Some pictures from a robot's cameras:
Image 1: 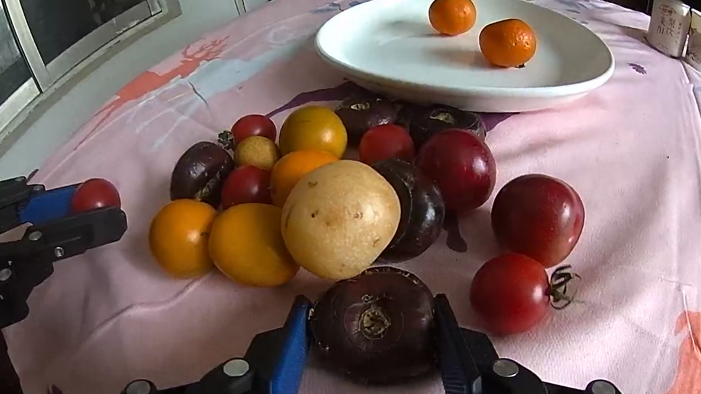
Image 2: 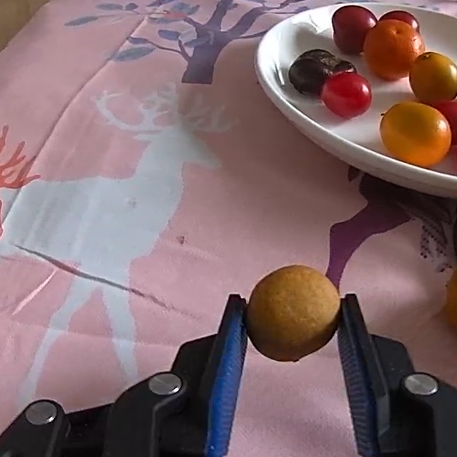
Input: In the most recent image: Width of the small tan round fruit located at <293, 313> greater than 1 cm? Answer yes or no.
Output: Yes
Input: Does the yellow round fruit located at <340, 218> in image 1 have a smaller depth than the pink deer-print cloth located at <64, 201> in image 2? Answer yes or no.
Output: Yes
